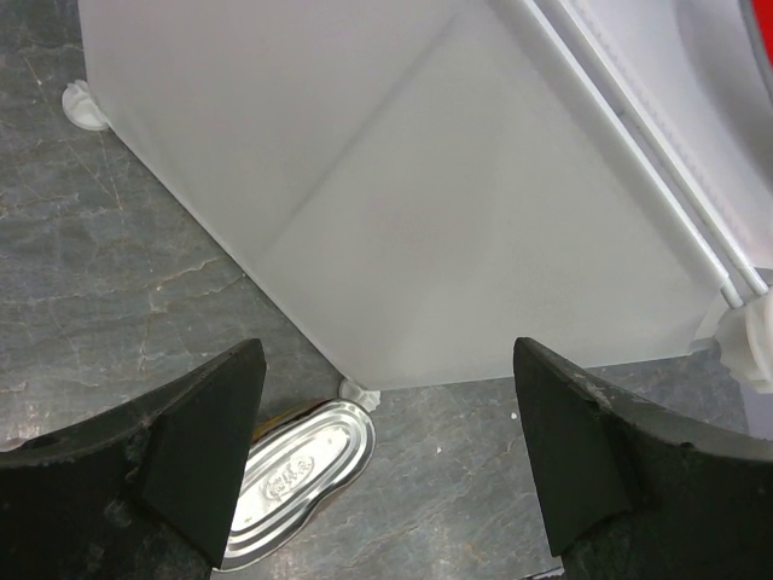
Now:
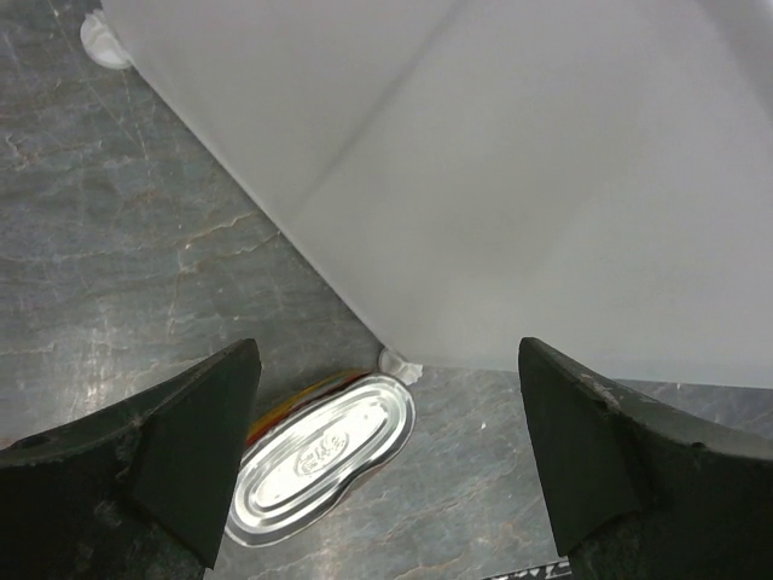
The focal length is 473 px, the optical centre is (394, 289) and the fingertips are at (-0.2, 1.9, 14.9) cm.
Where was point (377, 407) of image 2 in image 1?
[339, 431]
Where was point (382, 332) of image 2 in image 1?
[341, 363]
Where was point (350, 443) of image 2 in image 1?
[315, 466]
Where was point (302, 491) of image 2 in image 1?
[271, 514]
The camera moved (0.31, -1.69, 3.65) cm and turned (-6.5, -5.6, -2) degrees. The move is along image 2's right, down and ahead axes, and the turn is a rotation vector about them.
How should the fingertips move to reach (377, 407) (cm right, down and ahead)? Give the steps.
Same point in image 1: (339, 431)
Lens distortion: small
Without the rotation = (339, 431) rotated by (6.5, 5.6, 2) degrees = (383, 372)
Shift in y = 372 - 407 = -35 px
Pixels from centre = 372 - 289 = 83 px
Depth = (focal length * move down - pixels from centre * move ahead) / shift = (473 * (-1.69) - 83 * 3.65) / (-35) = (-799.37 - 302.95) / (-35) = -1102.32 / (-35) = 31.5 cm
Right of the camera = (x - centre x) * depth / focal length = (377 - 394) * 31.5 / 473 = -1.1 cm
Down from the camera = (y - centre y) * depth / focal length = (407 - 289) * 31.5 / 473 = 7.9 cm
Offset = (right, down, depth) - fingertips = (-1.1, 7.9, 31.5) - (-0.2, 1.9, 14.9) = (-0.9, 6.0, 16.6) cm
Is that point where the fingertips would close? no
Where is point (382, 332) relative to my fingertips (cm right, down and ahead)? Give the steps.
Same point in image 1: (341, 363)
Lens distortion: small
Without the rotation = (341, 363) rotated by (6.5, 5.6, 2) degrees = (386, 307)
Shift in y = 307 - 332 = -25 px
Pixels from centre = 307 - 289 = 18 px
Depth = (focal length * move down - pixels from centre * move ahead) / shift = (473 * (-1.69) - 18 * 3.65) / (-25) = (-799.37 - 65.7) / (-25) = -865.07 / (-25) = 34.6 cm
Right of the camera = (x - centre x) * depth / focal length = (382 - 394) * 34.6 / 473 = -0.9 cm
Down from the camera = (y - centre y) * depth / focal length = (332 - 289) * 34.6 / 473 = 3.1 cm
Offset = (right, down, depth) - fingertips = (-0.9, 3.1, 34.6) - (-0.2, 1.9, 14.9) = (-0.7, 1.2, 19.7) cm
Is that point where the fingertips would close? no
